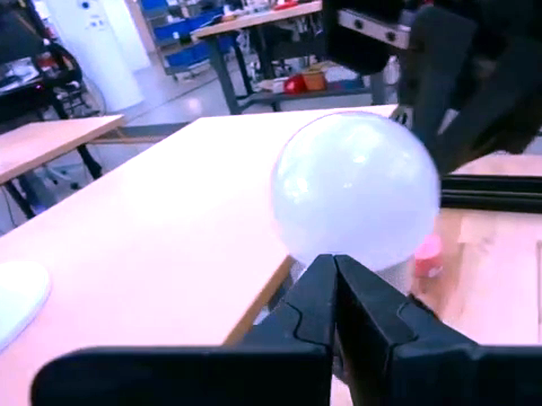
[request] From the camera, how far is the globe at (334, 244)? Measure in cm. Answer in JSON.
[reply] {"answer_cm": 12.3}
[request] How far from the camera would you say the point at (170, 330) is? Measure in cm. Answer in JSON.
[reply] {"answer_cm": 47.6}
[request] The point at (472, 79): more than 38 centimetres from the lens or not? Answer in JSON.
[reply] {"answer": false}
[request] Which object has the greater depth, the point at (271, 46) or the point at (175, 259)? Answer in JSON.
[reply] {"answer": "point at (271, 46)"}
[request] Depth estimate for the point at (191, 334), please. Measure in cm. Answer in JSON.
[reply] {"answer_cm": 46.0}
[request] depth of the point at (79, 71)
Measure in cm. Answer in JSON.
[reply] {"answer_cm": 211.4}
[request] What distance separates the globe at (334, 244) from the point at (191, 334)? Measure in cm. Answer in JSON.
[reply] {"answer_cm": 38.8}
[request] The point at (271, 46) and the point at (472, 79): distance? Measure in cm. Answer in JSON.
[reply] {"answer_cm": 297.5}
